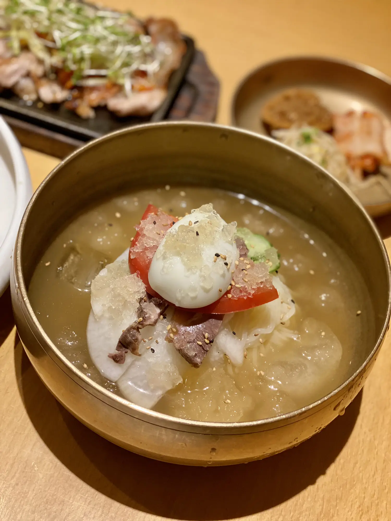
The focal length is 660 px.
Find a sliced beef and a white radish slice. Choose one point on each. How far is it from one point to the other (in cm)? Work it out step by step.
Sliced beef: at (133, 330), depth ≈ 31.6 cm
White radish slice: at (105, 346), depth ≈ 32.8 cm
Offset in the image plane ≈ 1.7 cm
Depth offset = 32.8 − 31.6 = 1.2 cm
Distance = √(offset in the image plane² + depth offset²) = √(1.7² + 1.2²) = 2.1 cm
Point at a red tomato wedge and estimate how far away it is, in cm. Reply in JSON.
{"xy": [240, 276], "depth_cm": 33.0}
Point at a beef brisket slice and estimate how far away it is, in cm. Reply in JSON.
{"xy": [194, 334], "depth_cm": 32.2}
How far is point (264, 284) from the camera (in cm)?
33.1
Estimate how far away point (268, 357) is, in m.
0.351
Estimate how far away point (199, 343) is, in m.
0.320
